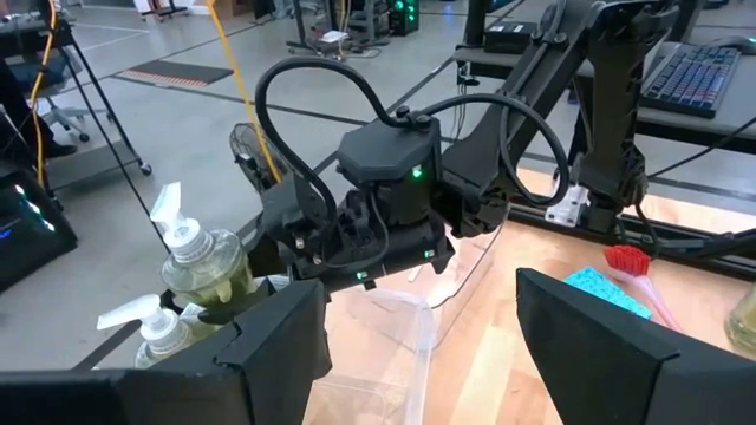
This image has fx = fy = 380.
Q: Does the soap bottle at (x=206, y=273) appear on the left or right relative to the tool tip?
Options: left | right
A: left
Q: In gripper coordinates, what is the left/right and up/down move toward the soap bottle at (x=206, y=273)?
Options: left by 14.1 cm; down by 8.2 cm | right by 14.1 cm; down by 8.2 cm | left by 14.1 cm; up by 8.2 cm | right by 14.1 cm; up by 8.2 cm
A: left by 14.1 cm; down by 8.2 cm
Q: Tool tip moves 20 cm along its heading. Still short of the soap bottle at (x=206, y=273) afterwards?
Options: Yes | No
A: No
